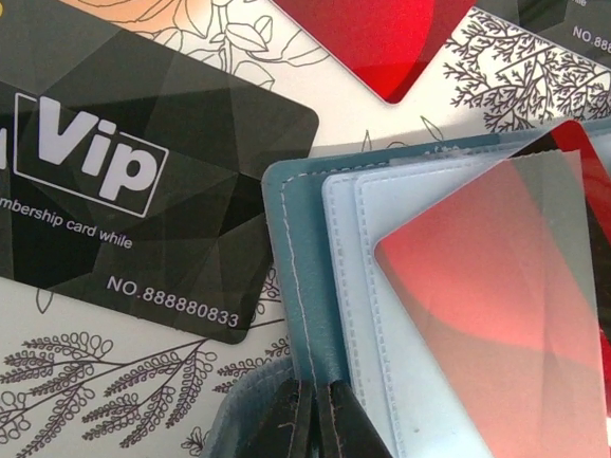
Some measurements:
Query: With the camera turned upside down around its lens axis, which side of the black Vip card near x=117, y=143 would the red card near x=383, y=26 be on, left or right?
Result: left
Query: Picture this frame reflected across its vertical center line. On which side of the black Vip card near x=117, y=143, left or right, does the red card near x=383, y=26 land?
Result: left
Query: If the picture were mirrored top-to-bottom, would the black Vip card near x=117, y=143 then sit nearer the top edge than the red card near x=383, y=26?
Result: yes
